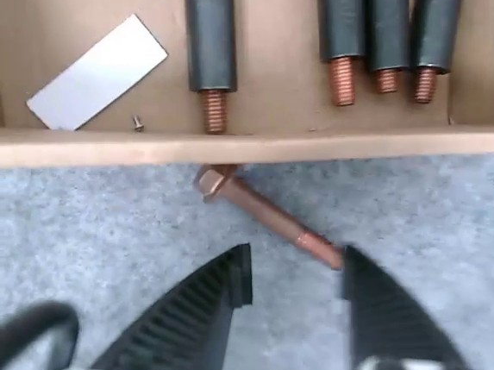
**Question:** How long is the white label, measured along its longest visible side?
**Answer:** 5.1 cm

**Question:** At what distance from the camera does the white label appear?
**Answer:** 14.2 cm

